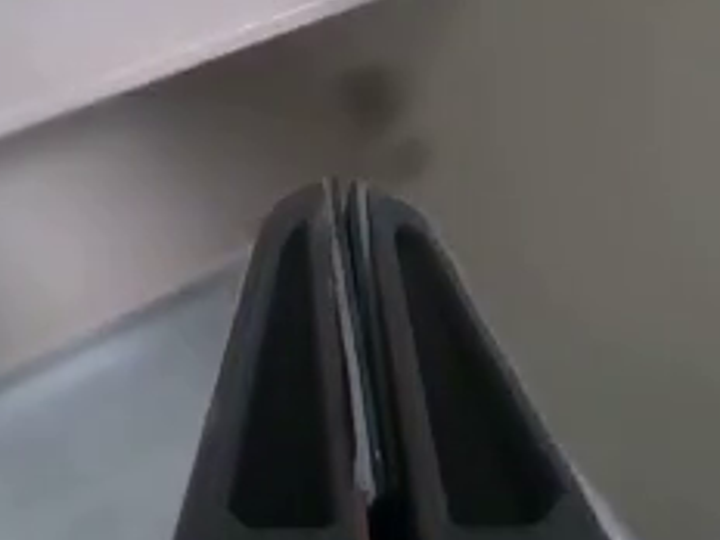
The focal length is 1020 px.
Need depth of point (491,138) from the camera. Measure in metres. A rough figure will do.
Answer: 0.71 metres
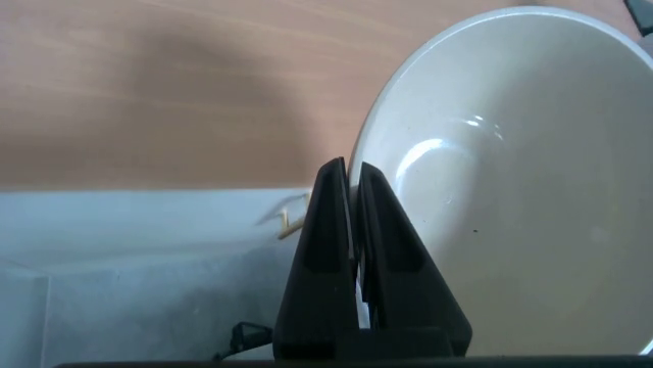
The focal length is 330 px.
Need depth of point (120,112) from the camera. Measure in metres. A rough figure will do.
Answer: 0.23 metres
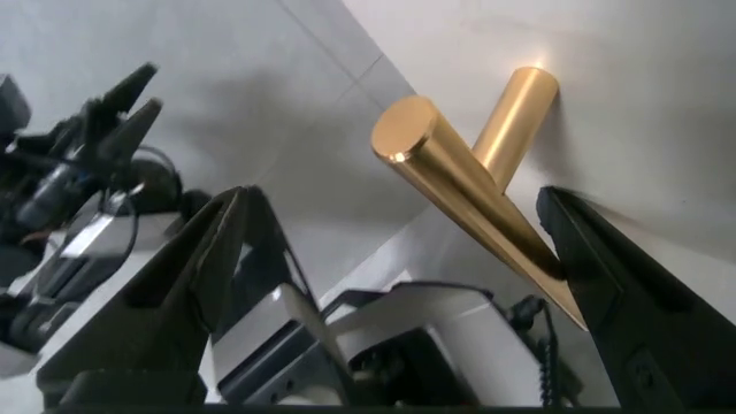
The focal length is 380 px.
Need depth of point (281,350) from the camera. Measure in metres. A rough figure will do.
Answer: 0.42 metres
